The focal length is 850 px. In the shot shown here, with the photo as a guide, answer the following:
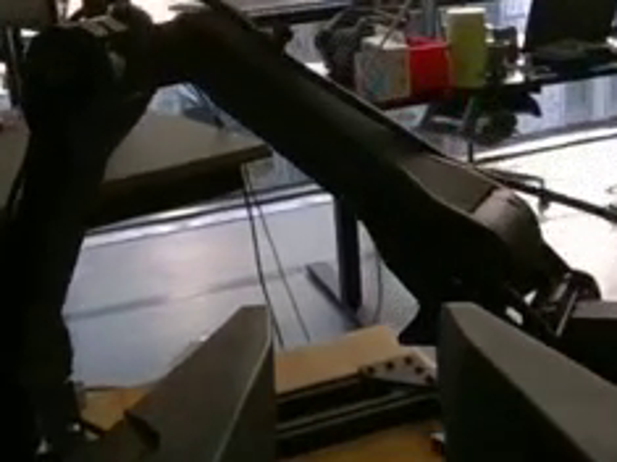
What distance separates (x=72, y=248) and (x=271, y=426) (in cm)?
51.4

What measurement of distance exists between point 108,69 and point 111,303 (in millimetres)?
2644

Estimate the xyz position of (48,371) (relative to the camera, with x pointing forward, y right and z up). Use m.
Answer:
(0.655, -0.200, -0.108)

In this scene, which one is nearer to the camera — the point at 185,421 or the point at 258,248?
the point at 185,421

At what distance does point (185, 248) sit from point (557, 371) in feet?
11.217

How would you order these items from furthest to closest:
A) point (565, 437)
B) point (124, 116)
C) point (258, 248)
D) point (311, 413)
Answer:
point (258, 248)
point (311, 413)
point (124, 116)
point (565, 437)

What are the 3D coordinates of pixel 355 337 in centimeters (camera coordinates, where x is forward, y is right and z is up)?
(90.5, 4.9, -11.1)

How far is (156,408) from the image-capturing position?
0.248 ft

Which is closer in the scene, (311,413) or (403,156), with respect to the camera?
(403,156)

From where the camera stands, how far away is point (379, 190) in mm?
441

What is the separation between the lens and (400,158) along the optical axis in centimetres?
44.8

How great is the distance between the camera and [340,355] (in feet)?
2.844

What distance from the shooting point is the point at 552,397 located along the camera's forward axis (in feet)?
0.260

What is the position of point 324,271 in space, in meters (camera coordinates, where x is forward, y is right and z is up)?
(3.166, 0.058, -0.148)

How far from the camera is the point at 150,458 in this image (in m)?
0.067

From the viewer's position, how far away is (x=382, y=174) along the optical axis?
441 mm

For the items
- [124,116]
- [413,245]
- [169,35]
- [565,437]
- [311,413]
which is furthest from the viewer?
[311,413]

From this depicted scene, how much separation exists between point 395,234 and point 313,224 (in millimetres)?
3195

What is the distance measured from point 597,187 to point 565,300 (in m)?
3.450

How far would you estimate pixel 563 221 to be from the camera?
355.5cm

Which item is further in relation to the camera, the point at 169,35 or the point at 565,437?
the point at 169,35

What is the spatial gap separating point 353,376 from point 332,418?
0.231ft

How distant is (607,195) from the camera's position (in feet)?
11.733
